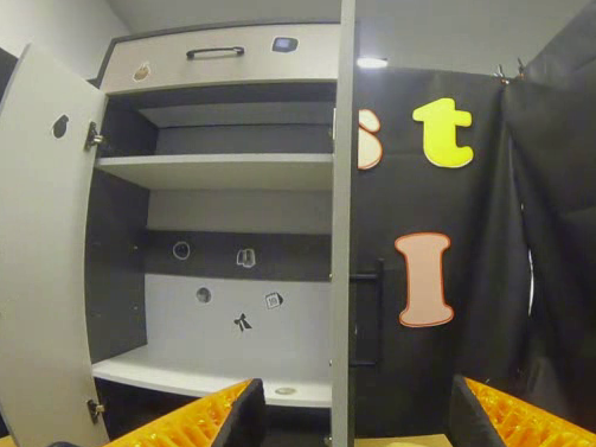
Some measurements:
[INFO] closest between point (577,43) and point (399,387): point (577,43)
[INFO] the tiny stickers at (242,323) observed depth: 81.6 cm
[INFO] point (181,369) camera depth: 67.5 cm
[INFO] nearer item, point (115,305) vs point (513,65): point (115,305)
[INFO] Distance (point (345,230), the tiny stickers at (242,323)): 57.8 cm
